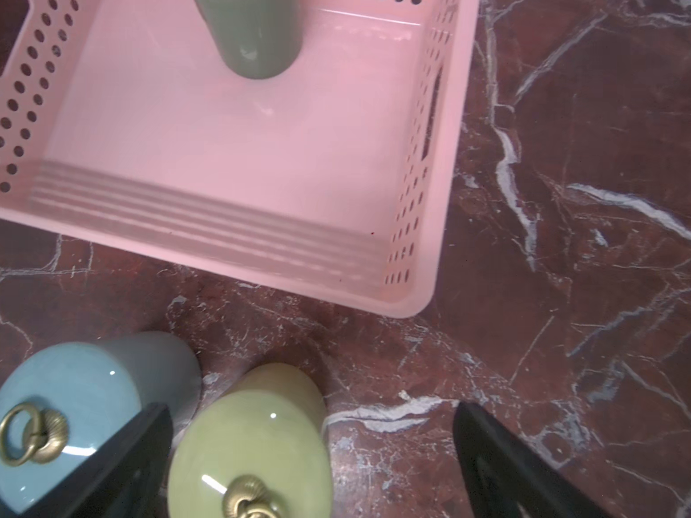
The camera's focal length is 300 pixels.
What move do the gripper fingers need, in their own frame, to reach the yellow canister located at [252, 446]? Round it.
Left 3 centimetres; down 5 centimetres; forward 3 centimetres.
